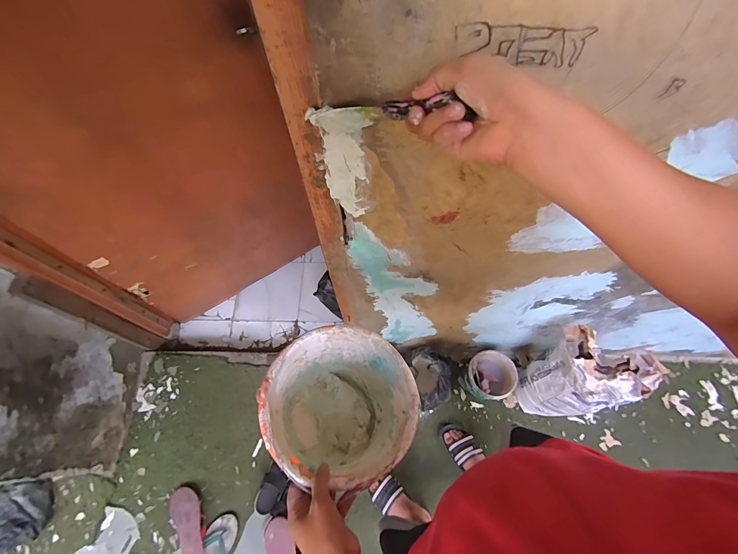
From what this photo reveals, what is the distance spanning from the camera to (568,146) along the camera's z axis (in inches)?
10.44

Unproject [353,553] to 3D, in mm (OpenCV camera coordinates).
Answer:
(-18, 323, 404)

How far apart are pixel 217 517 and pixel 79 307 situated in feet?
2.818

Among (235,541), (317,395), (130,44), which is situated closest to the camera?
(317,395)

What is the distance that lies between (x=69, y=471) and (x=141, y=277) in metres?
0.645

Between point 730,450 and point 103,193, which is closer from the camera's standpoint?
point 103,193

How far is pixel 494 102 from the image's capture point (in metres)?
0.270

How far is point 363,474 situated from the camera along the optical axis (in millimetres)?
489

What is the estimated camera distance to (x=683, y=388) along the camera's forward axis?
4.305 feet

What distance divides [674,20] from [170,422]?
165.9 centimetres

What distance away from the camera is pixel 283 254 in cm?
160.9

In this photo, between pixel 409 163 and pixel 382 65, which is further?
pixel 409 163

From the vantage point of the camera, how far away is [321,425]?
2.142 feet

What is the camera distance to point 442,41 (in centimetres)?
34.5

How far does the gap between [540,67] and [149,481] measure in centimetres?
167.7

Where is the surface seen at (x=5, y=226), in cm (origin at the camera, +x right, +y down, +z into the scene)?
(-86.7, -11.9, 82.4)

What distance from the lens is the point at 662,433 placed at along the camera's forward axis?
4.349 ft

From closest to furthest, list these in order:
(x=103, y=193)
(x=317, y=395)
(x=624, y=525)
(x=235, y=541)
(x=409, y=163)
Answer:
(x=624, y=525) < (x=409, y=163) < (x=317, y=395) < (x=103, y=193) < (x=235, y=541)

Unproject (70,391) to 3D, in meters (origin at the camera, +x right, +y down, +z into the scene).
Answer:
(-0.941, 0.361, 1.093)

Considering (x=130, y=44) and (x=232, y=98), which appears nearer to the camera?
(x=130, y=44)

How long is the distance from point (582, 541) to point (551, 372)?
92.2 cm

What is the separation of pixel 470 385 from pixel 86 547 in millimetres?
1490

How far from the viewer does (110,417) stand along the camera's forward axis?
1.251m
